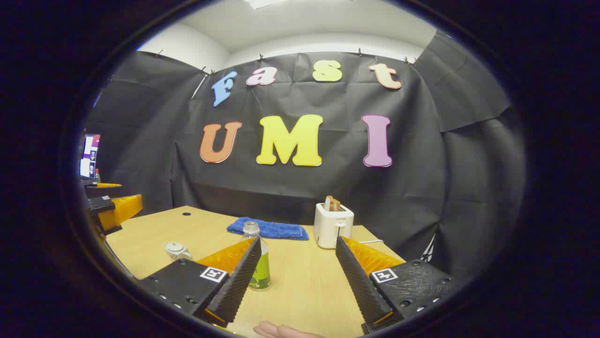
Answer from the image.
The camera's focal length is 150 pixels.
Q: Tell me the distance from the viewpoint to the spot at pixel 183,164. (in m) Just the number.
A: 0.896
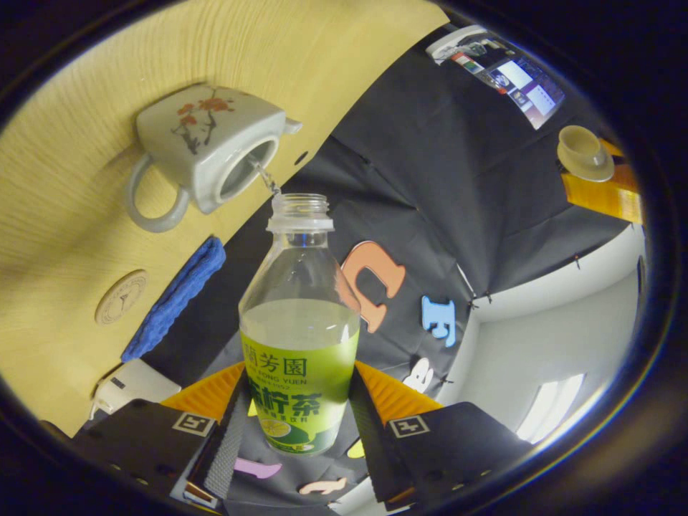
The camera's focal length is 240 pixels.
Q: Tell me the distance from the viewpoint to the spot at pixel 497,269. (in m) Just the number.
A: 1.221
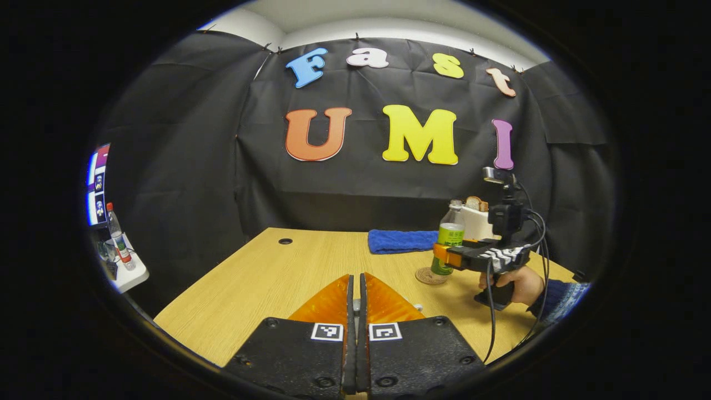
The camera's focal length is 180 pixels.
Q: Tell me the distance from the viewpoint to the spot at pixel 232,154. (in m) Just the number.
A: 0.683
